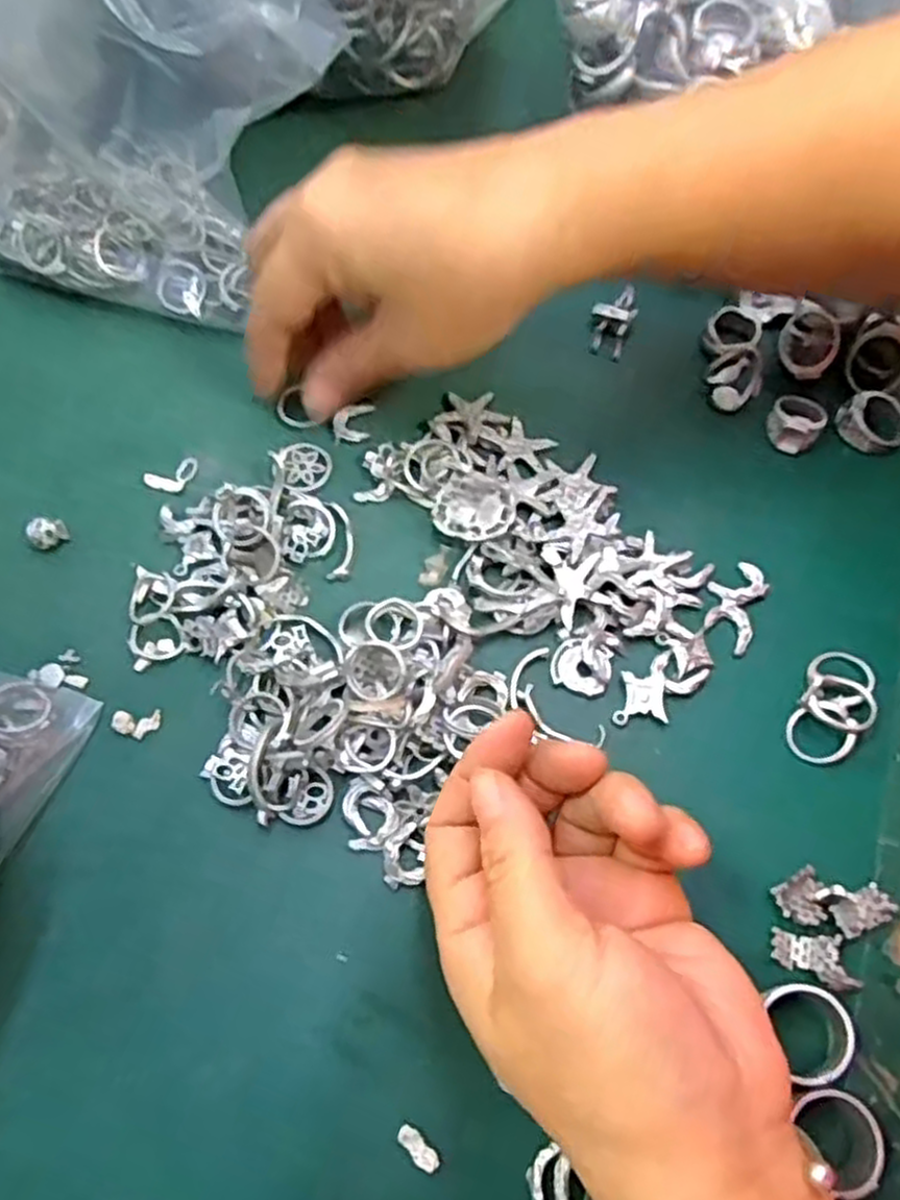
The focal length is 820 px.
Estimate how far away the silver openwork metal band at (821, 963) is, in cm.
25.5
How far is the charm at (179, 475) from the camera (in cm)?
31.5
